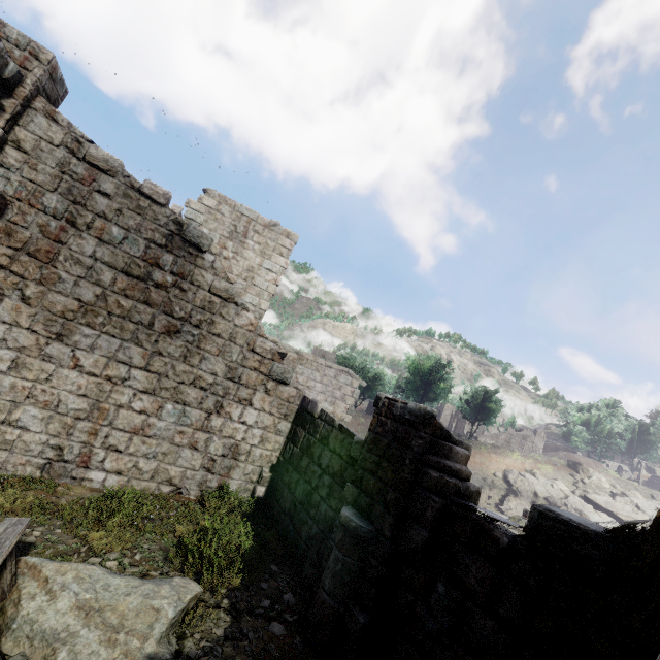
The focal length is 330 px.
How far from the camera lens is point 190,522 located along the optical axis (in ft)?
23.6

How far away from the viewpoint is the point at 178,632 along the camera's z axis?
4.38m

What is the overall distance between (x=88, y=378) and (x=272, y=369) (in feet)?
14.0

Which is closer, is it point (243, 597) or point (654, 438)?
point (243, 597)

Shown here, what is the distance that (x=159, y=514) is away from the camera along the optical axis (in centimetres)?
716

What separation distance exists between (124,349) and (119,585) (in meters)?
4.87

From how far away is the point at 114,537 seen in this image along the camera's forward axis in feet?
18.9

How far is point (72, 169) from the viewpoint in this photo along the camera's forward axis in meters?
7.27

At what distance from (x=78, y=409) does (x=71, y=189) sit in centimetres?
486

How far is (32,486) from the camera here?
6559 mm

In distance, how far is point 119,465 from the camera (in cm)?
762

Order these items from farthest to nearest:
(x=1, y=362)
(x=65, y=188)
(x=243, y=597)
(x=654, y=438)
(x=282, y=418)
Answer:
(x=654, y=438) → (x=282, y=418) → (x=65, y=188) → (x=1, y=362) → (x=243, y=597)

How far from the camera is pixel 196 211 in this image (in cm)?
1321

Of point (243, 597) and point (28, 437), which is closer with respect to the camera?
point (243, 597)

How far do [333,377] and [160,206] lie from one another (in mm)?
10528

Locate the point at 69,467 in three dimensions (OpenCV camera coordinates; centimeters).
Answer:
(-568, 301, 720)

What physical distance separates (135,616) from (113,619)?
0.23m

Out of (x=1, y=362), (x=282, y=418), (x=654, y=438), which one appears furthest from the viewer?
(x=654, y=438)

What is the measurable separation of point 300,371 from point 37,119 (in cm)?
1170

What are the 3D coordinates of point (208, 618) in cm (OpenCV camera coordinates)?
(-175, 417, 478)

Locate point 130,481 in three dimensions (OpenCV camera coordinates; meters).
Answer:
(-4.67, 3.54, 7.73)

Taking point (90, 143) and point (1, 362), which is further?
point (90, 143)

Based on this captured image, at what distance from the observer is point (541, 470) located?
46.6 metres
